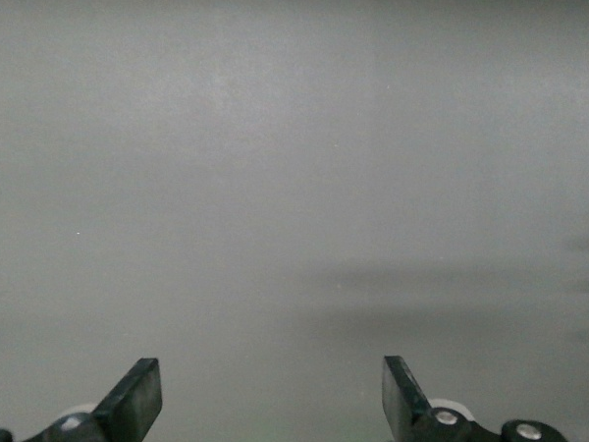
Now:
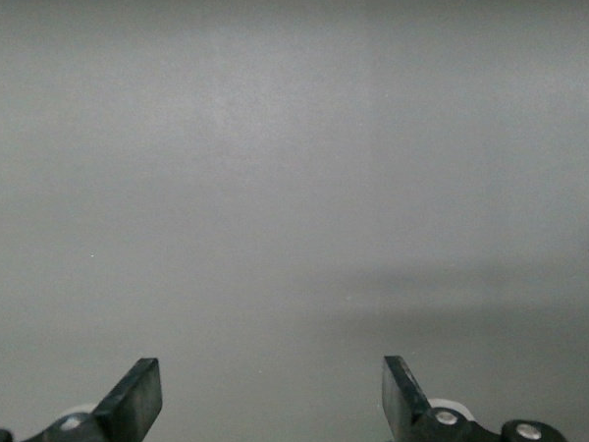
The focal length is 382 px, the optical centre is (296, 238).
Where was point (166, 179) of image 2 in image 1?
[160, 157]
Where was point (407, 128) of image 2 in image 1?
[407, 120]
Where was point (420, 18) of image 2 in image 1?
[426, 11]
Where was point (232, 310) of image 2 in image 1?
[221, 295]
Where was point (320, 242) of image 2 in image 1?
[314, 229]
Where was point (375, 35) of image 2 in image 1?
[380, 26]
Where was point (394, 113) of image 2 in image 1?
[394, 105]
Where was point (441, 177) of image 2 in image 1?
[436, 171]
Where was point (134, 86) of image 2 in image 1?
[131, 59]
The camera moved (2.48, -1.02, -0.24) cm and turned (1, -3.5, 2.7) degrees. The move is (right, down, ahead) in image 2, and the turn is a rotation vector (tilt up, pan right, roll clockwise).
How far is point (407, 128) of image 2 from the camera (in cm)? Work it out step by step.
Match in image 1: (407, 120)
Lens distortion: small
With the camera's turn undone = (407, 120) rotated by (-1, 3.5, -2.7) degrees = (426, 119)
Disparity in x = 426 - 407 = 19 px
Pixels from centre = 426 - 296 = 130 px
Depth = (focal length * move right - pixels from centre * move ahead) / disparity = (382 * 2.48 - 130 * (-0.24)) / 19 = (947.36 - (-31.2)) / 19 = 978.56 / 19 = 51.5 cm
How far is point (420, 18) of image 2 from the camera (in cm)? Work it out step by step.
Match in image 1: (426, 11)
Lens distortion: small
With the camera's turn undone = (426, 11) rotated by (-1, 3.5, -2.7) degrees = (440, 9)
Disparity in x = 440 - 420 = 20 px
Pixels from centre = 440 - 296 = 144 px
Depth = (focal length * move right - pixels from centre * move ahead) / disparity = (382 * 2.48 - 144 * (-0.24)) / 20 = (947.36 - (-34.56)) / 20 = 981.92 / 20 = 49.1 cm
